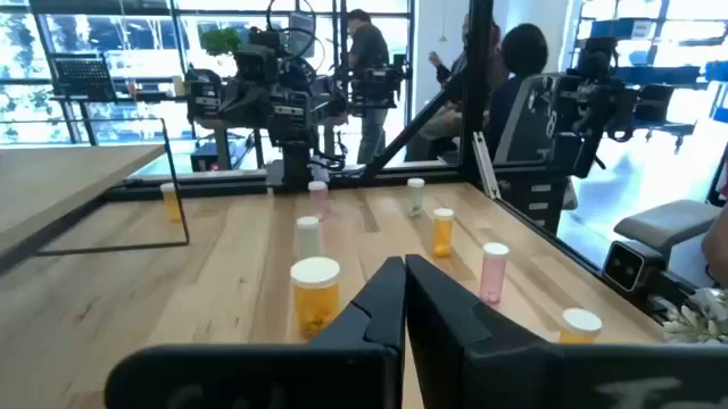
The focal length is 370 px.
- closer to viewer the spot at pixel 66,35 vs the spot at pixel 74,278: The spot at pixel 74,278
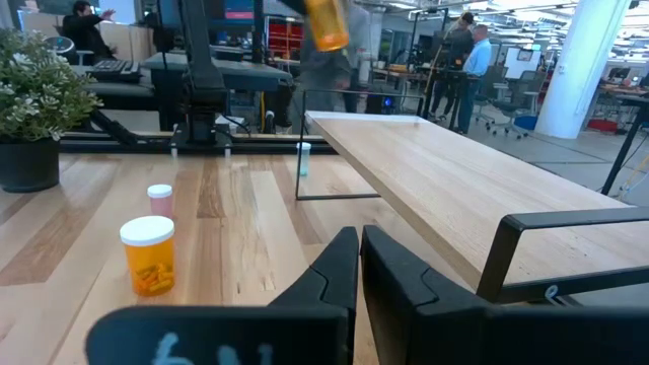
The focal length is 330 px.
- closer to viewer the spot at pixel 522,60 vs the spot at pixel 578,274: The spot at pixel 578,274
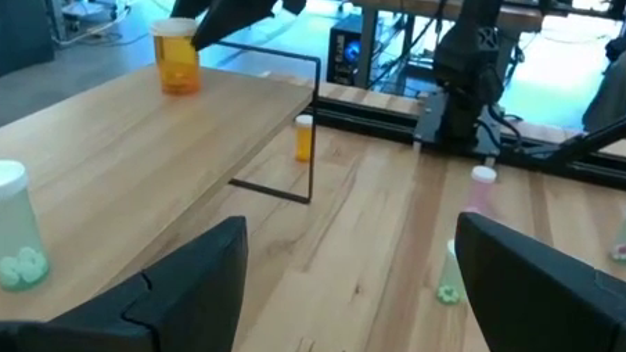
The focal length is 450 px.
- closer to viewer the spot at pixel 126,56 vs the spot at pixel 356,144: The spot at pixel 356,144
